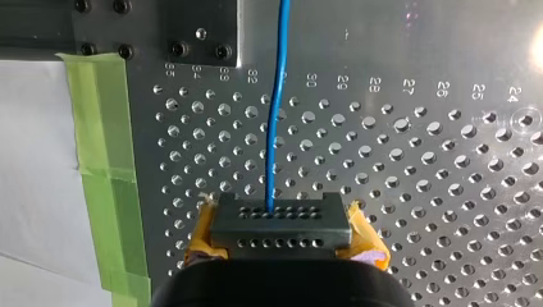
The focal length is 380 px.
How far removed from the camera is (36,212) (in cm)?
35.1

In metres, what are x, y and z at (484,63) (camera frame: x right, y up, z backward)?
(0.123, 0.059, -0.225)

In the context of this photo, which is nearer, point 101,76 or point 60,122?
point 101,76

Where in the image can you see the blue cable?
(273, 118)

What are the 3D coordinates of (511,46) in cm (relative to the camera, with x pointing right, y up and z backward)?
(13.5, 6.7, -21.9)

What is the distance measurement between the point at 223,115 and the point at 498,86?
0.572 feet

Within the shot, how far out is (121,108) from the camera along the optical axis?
28.9 cm

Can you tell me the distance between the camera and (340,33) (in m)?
0.237

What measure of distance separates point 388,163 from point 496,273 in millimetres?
112

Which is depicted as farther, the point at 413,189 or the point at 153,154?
the point at 153,154

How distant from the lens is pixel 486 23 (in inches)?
8.56

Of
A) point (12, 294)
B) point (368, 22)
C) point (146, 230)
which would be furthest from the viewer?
point (12, 294)

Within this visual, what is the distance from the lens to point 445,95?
0.774 feet

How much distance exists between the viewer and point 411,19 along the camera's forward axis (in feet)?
0.739

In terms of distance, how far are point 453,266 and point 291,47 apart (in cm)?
19.0

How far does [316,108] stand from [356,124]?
0.028m

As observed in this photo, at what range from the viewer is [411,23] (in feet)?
0.741

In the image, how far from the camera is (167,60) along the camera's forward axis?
26.7 cm
